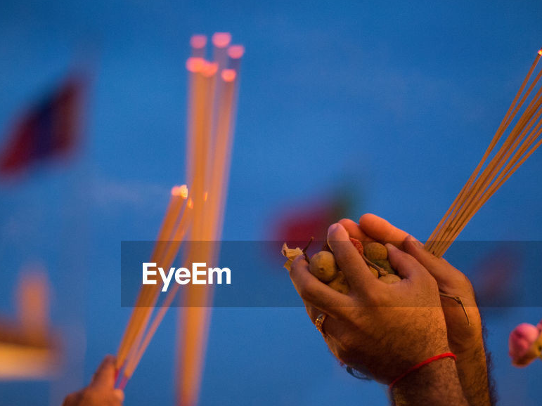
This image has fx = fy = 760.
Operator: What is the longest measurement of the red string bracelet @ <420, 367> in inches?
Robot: 2.4 in
